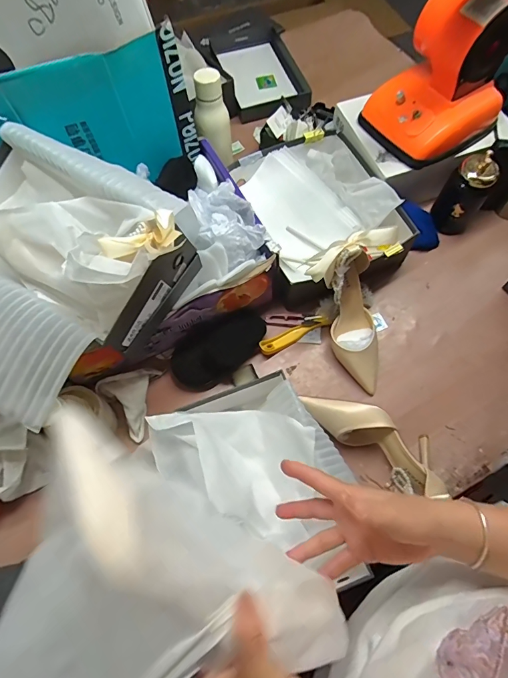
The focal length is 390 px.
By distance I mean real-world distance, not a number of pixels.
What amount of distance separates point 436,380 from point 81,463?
58.4cm

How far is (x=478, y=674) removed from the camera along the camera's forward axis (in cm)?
24.2

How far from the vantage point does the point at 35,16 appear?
0.47 metres

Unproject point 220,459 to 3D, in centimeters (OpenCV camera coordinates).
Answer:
(-4.5, 16.3, 52.5)

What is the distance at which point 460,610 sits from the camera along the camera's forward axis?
319mm

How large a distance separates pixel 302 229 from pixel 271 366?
27.1 centimetres

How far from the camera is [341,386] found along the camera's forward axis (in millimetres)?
676

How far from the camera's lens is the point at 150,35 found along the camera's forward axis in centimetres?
53.7

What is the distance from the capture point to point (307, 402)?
1.982ft

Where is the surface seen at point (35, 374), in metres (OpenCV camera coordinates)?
(-0.275, 0.044, 0.488)

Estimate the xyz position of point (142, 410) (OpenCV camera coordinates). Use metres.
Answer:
(-0.191, 0.121, 0.660)

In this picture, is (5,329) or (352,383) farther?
(352,383)

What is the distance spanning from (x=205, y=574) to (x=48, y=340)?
337mm

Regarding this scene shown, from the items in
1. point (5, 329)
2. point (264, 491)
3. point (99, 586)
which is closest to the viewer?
point (99, 586)

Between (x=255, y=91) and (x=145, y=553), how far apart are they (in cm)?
107.1

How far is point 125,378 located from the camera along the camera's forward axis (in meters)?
0.67

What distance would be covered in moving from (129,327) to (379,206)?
50.1 centimetres

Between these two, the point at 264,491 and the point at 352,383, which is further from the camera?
the point at 352,383

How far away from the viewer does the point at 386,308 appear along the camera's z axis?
2.379ft

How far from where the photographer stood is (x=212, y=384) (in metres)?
0.68

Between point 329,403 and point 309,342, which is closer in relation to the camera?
point 329,403

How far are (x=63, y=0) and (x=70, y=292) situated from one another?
0.35 meters

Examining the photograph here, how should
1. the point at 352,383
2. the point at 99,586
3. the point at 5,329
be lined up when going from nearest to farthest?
the point at 99,586 → the point at 5,329 → the point at 352,383
